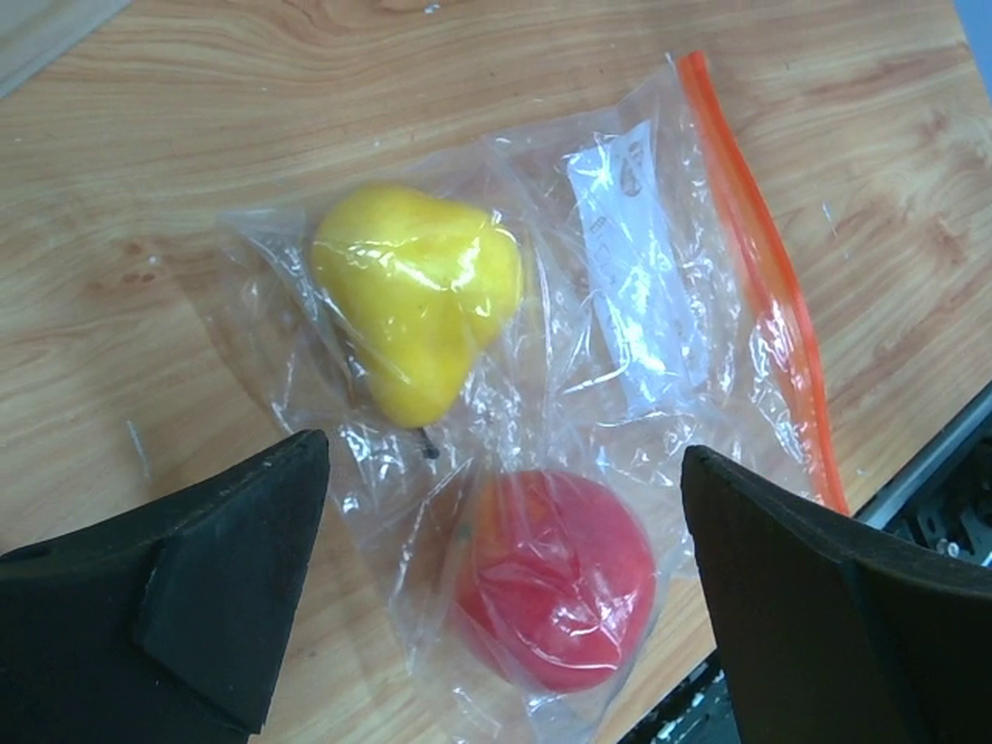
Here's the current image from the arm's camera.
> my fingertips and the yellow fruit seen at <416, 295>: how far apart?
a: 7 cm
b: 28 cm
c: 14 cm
a
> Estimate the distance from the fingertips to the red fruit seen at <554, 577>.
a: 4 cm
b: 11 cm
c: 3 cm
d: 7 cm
d
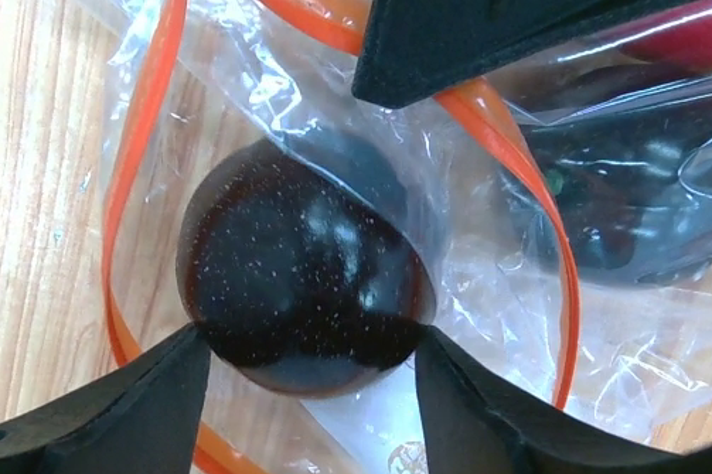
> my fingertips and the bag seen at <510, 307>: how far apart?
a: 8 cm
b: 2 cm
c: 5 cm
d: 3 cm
a
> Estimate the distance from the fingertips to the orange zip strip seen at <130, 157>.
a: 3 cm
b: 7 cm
b
